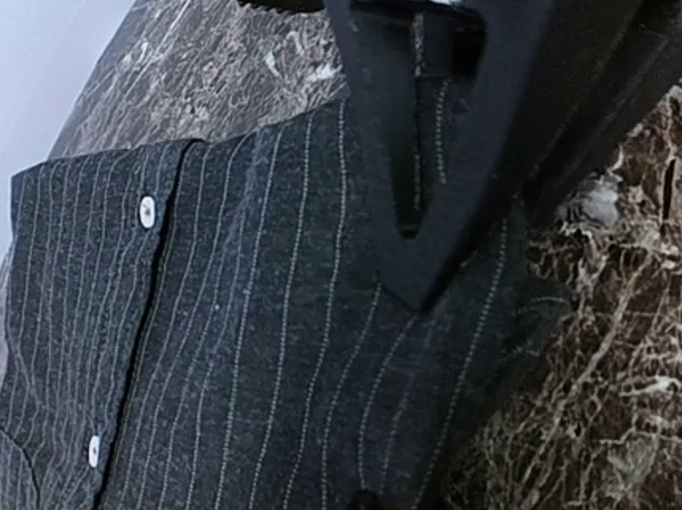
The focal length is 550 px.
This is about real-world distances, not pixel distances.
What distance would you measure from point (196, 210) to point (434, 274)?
0.379 ft

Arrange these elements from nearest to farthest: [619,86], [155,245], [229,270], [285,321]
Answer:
[619,86] < [285,321] < [229,270] < [155,245]

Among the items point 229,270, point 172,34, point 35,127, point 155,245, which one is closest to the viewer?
point 229,270

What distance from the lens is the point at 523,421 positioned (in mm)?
129

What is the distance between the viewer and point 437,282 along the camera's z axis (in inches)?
4.16

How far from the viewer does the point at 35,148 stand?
454 millimetres

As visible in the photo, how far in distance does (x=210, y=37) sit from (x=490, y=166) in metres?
0.281

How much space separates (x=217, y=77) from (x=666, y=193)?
23.8 centimetres

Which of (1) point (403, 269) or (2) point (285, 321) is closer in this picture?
(1) point (403, 269)

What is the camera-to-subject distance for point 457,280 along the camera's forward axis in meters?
0.108

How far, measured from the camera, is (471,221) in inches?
3.61

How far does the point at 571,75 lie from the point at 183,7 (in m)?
0.366

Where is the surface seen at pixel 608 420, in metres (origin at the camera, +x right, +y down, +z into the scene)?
(0.063, 0.041, 0.116)

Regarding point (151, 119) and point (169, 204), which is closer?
point (169, 204)

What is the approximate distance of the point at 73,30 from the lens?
448 millimetres

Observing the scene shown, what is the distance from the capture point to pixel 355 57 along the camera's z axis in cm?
9.7

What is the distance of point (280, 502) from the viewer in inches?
5.27

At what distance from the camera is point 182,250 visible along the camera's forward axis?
19.2cm

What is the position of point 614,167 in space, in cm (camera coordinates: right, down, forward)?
(7.4, -2.3, 13.5)

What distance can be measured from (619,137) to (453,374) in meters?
0.059

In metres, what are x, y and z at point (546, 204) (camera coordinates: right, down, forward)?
(0.044, -0.011, 0.110)

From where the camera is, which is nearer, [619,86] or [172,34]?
[619,86]

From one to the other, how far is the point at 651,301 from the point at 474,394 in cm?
5.3
